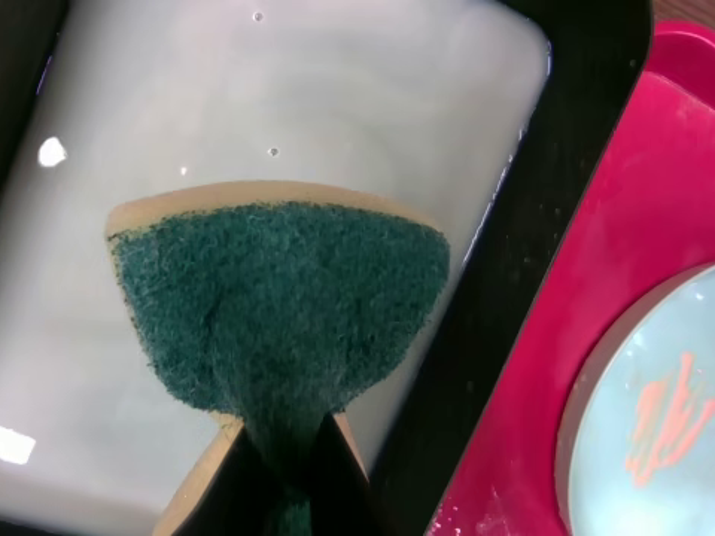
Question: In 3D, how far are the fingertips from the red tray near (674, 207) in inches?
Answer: approx. 8.6 inches

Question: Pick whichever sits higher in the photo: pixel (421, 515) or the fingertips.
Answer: the fingertips

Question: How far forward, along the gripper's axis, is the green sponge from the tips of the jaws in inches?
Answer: approx. 0.3 inches

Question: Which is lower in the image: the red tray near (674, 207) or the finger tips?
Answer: the finger tips

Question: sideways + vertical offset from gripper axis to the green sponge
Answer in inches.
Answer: 0.0 inches left; 1.3 inches up

